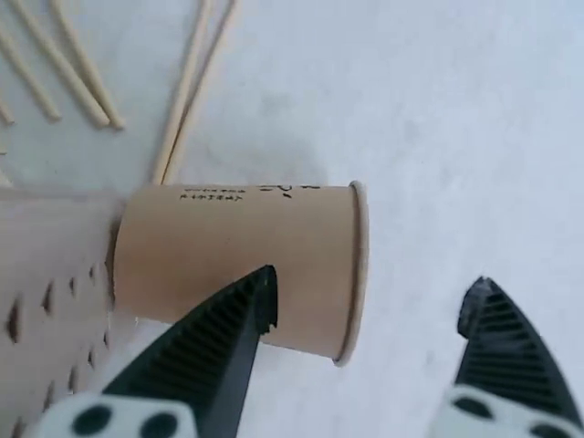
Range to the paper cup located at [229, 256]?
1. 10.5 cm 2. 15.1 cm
2. 15.1 cm
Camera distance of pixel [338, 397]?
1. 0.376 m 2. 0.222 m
2. 0.222 m
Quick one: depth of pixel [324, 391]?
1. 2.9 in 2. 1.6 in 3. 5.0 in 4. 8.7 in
4. 8.7 in
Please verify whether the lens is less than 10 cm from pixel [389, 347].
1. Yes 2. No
2. No
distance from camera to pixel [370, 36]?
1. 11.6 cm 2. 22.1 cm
2. 22.1 cm
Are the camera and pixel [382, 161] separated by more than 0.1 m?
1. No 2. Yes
2. Yes
